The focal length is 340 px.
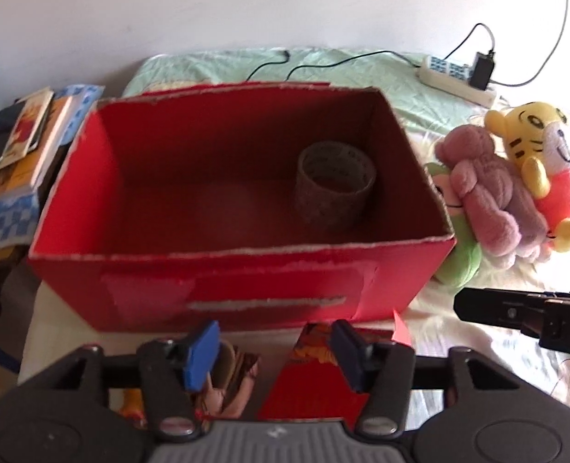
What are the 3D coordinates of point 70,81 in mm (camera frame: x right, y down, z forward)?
(-511, -364, 648)

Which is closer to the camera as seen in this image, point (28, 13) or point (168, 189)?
point (168, 189)

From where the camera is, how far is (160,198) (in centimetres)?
39.5

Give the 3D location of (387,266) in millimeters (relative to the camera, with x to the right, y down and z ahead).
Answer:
(71, 23, 228)

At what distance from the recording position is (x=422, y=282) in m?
0.257

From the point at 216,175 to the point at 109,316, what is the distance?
212 millimetres

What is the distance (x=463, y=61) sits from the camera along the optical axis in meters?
0.682

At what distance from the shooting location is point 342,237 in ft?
1.204

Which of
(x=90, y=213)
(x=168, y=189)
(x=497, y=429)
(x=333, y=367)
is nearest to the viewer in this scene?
(x=497, y=429)

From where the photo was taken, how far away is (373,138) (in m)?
0.354

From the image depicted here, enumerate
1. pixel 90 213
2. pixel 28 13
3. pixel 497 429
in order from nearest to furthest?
pixel 497 429, pixel 90 213, pixel 28 13

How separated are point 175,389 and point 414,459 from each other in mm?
55

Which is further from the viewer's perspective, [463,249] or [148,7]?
[148,7]

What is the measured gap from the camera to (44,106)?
0.500 meters

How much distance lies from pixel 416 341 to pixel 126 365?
284mm

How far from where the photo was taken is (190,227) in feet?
1.218

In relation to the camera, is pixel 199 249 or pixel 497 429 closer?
pixel 497 429

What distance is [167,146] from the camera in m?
0.359

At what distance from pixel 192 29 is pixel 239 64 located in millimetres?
143

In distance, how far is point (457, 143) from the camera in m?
0.331

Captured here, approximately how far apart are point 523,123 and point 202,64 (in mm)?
569

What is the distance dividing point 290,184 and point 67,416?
37.6cm

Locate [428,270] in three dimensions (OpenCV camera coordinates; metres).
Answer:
(0.108, 0.028, 0.240)
